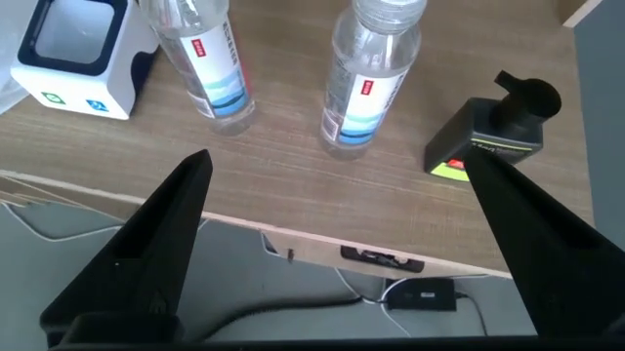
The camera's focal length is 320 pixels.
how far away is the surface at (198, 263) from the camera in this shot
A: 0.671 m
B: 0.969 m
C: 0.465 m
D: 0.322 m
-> B
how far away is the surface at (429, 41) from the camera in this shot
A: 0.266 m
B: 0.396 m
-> B
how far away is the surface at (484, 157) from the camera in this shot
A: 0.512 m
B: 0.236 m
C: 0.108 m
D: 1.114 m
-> C
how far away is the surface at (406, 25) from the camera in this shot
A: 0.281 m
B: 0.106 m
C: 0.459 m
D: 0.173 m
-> D
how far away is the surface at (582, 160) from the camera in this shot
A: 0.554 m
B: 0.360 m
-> B
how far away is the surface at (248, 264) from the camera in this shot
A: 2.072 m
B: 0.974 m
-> B
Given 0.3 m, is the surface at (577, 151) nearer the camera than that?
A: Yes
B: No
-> B
